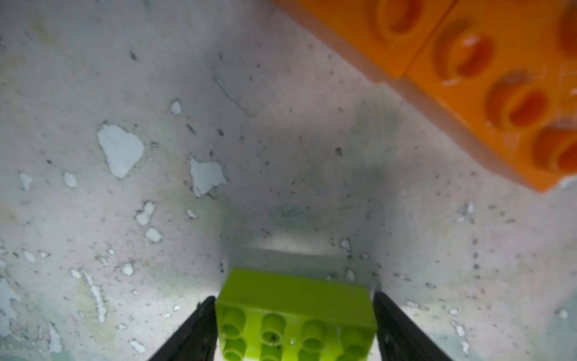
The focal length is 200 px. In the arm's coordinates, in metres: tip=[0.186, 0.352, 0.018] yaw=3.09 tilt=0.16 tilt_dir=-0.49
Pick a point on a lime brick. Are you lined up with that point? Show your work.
Lime brick: at (297, 312)
Where the gripper would land: (292, 302)
Error right in the image ~ 0.003 m
Error up in the image ~ 0.011 m (as if seen from straight overhead; perspective puts the point's pixel below the landing spot)
Image right, in the arm's axes = (cos(yaw), sin(yaw)) = (cos(3.09), sin(3.09)) = (-0.999, 0.052)
Image up, in the arm's axes = (-sin(yaw), cos(yaw)) = (-0.052, -0.999)
Move = error right * image right + error up * image up = 0.003 * (-0.999, 0.052) + 0.011 * (-0.052, -0.999) = (-0.004, -0.011) m
Target = tip + move = (0.186, 0.352) + (-0.004, -0.011) = (0.182, 0.341) m
Distance to move = sqrt((-0.004)**2 + (-0.011)**2) = 0.012 m
Lined up (within 0.02 m)? 0.012 < 0.02, so yes
